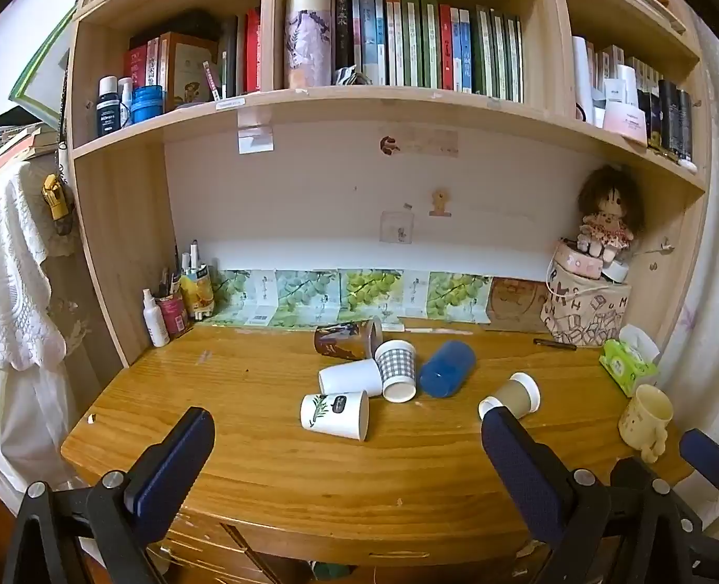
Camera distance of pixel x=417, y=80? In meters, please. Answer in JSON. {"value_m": 0.420}
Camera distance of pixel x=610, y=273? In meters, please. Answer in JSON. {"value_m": 0.563}
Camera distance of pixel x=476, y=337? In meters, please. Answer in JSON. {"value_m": 0.654}
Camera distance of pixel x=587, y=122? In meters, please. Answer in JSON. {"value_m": 0.301}
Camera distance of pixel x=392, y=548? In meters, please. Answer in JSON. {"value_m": 0.298}
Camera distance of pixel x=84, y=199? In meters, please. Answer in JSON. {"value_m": 0.385}
